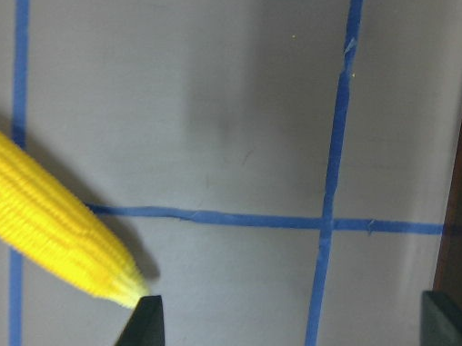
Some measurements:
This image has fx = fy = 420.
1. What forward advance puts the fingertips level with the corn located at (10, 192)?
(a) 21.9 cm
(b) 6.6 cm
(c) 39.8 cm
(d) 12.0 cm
d
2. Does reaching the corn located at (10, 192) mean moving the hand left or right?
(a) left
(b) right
a
